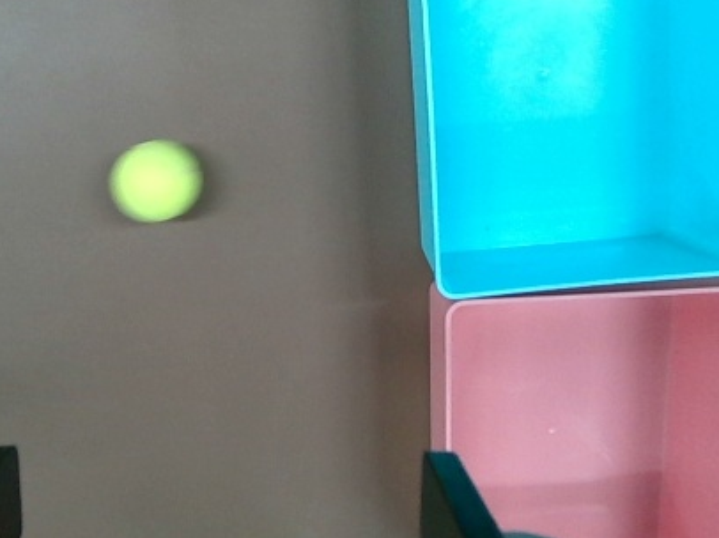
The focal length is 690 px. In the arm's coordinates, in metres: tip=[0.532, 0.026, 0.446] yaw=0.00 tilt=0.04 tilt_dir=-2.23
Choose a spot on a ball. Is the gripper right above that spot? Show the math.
Ball: pixel (154, 177)
Going straight down, the gripper lands at: (268, 207)
Error right in the picture ≈ -0.090 m
Error up in the picture ≈ 0.033 m
Picture right, in the arm's axes = (cos(yaw), sin(yaw)) = (cos(0.00), sin(0.00)) = (1.000, 0.000)
Picture up, in the arm's axes = (-sin(yaw), cos(yaw)) = (0.000, 1.000)
Move = error right * picture right + error up * picture up = -0.090 * (1.000, 0.000) + 0.033 * (0.000, 1.000) = (-0.090, 0.033) m
Target = tip + move = (0.532, 0.026) + (-0.090, 0.033) = (0.442, 0.059) m
Length of the move = sqrt((-0.090)^2 + 0.033^2) = 0.096 m
Lined up (within 0.02 m)? 0.096 >= 0.02, so no
